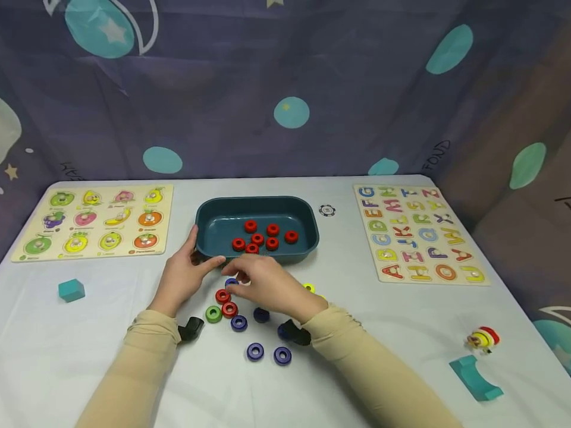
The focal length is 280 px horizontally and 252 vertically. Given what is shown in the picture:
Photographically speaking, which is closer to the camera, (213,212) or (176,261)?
(176,261)

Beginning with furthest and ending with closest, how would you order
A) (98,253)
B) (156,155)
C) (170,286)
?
(156,155) > (98,253) > (170,286)

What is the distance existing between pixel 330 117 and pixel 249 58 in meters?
0.222

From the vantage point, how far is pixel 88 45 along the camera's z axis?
1.377ft

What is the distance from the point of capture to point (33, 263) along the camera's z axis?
1.681 ft

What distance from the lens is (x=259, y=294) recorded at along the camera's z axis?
1.261ft

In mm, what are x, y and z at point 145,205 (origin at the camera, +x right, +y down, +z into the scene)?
(-333, -22, 637)

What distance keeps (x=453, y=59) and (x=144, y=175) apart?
2.341 ft

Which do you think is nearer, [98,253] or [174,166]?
[98,253]

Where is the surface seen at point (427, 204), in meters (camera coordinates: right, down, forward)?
(0.348, -0.027, 0.721)

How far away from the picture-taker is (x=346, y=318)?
374 millimetres

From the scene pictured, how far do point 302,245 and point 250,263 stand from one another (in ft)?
0.727

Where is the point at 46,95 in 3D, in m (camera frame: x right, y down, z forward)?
(-0.443, -0.245, 0.478)

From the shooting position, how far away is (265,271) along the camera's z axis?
39.4 cm

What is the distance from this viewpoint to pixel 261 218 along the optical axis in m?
0.628

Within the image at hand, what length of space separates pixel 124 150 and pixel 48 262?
30.6 centimetres

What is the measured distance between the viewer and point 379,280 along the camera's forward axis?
1.867ft

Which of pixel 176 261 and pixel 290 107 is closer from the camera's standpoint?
pixel 176 261

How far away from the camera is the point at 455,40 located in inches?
20.60

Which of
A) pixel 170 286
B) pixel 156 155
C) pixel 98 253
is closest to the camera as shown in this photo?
pixel 170 286

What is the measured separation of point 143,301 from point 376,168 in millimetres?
660

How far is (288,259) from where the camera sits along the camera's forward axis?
22.46 inches

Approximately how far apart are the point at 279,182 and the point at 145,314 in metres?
0.522
